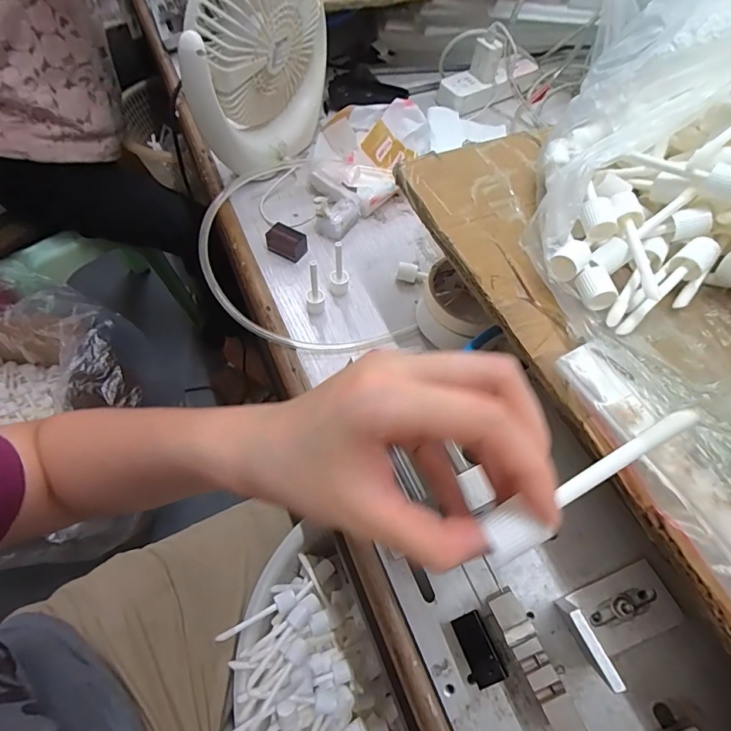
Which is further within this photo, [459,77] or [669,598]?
[459,77]

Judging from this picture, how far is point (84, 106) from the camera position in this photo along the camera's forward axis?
2.312ft

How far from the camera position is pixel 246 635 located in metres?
0.434

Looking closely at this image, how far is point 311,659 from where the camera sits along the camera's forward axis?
1.381 feet

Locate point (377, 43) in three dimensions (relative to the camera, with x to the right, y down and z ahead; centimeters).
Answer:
(2.0, -52.3, 70.0)

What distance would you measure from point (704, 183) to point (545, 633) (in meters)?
0.287

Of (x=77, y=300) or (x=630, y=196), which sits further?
(x=77, y=300)

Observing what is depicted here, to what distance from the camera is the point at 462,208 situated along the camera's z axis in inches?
12.58

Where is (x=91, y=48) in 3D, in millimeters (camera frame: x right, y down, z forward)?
(-452, -523, 710)

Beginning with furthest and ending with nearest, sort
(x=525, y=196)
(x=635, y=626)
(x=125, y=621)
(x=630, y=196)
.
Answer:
(x=125, y=621), (x=525, y=196), (x=630, y=196), (x=635, y=626)

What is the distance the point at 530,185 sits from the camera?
1.086 ft

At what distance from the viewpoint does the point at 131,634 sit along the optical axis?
1.268ft

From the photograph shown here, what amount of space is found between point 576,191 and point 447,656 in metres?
0.298

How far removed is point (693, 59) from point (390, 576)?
1.223 feet

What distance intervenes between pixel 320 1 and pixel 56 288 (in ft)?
2.013

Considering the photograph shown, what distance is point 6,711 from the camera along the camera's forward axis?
0.724 ft

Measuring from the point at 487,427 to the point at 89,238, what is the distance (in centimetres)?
97.4

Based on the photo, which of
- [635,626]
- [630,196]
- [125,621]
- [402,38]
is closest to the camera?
[635,626]

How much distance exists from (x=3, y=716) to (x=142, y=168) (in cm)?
90.4

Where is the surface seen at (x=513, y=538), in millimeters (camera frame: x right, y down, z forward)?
(54, 63, 156)

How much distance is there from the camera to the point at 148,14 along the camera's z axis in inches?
28.40

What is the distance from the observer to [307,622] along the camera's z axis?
440mm

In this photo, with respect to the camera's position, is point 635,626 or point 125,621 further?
point 125,621
